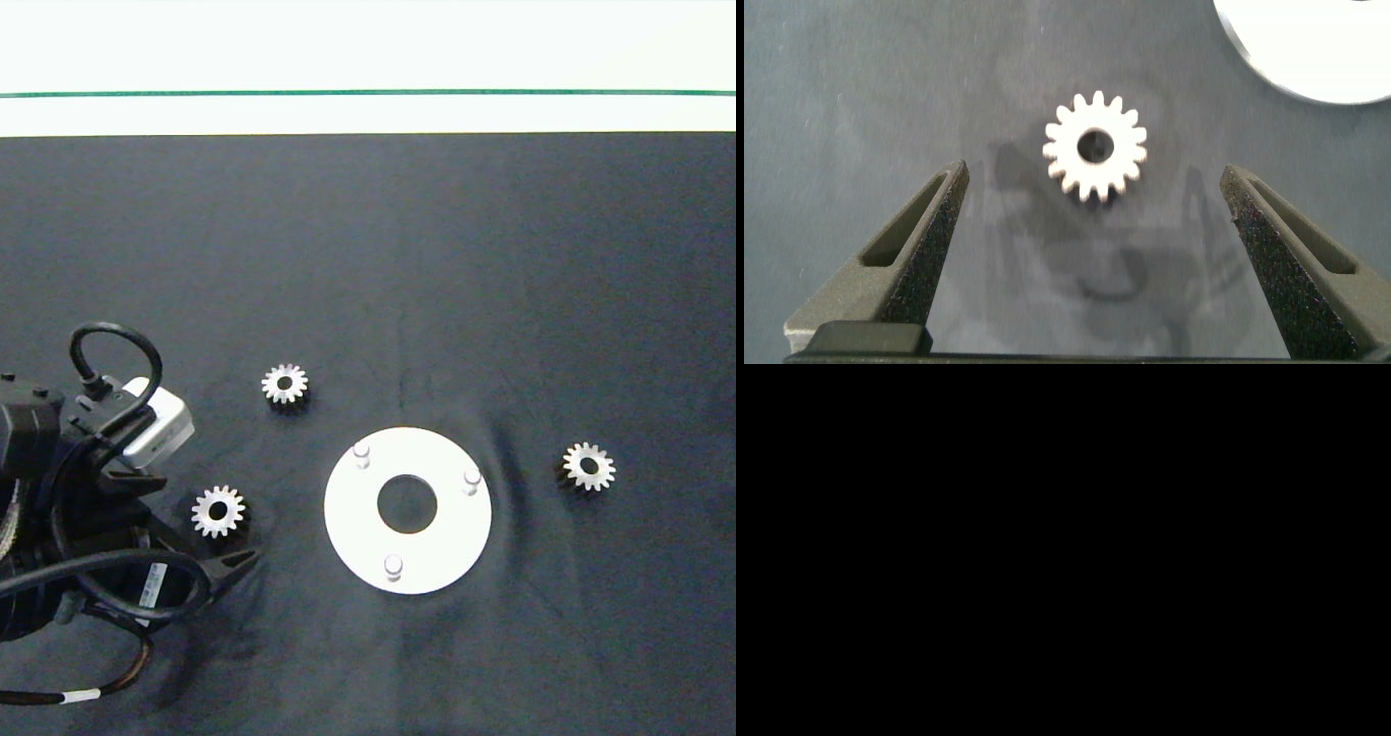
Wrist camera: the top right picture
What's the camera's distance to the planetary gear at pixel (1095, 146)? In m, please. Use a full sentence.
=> In this image, the depth of the planetary gear at pixel (1095, 146) is roughly 0.16 metres.
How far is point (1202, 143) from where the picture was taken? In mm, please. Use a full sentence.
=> The distance between the lens and point (1202, 143) is 161 millimetres.
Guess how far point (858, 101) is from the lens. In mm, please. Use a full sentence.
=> In this image, the depth of point (858, 101) is roughly 147 millimetres.
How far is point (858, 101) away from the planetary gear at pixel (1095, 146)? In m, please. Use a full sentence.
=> A straight line from point (858, 101) to the planetary gear at pixel (1095, 146) would be 0.11 metres long.
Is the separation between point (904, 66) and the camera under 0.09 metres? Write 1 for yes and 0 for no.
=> 0
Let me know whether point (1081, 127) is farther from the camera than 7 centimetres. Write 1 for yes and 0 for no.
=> 1
